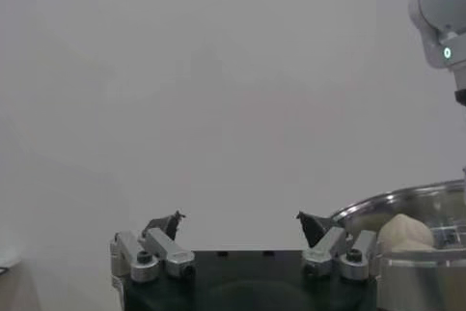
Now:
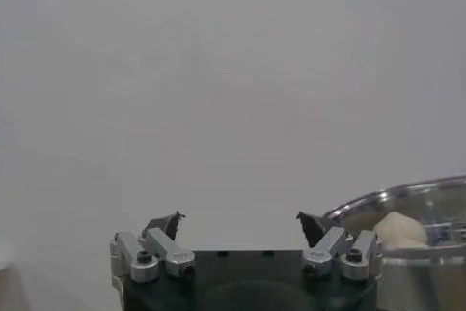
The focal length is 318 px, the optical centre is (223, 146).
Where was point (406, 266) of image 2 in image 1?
[412, 268]
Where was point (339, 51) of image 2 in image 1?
[347, 53]
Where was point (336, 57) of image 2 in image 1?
[344, 59]
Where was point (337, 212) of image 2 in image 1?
[343, 213]
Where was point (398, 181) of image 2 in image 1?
[406, 183]
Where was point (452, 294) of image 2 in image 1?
[458, 296]
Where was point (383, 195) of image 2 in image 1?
[390, 197]
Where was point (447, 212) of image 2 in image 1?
[454, 215]
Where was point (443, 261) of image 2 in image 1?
[449, 263]
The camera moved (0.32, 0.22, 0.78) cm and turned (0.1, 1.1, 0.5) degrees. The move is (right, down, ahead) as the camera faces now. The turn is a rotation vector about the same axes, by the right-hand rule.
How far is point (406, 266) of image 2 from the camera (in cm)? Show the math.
In image 1: (412, 268)
Lens distortion: small
Corrected for the turn = (412, 268) rotated by (-0.1, -1.1, -0.5) degrees = (405, 266)
Parallax in x = 405 - 406 = -1 px, too small to triangulate
Depth: about 29.9 cm
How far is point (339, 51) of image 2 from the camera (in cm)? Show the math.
In image 1: (347, 53)
Lens distortion: small
Corrected for the turn = (347, 53) rotated by (-0.1, -1.1, -0.5) degrees = (339, 53)
Parallax in y = 53 - 51 = 2 px, too small to triangulate
Depth: about 67.9 cm
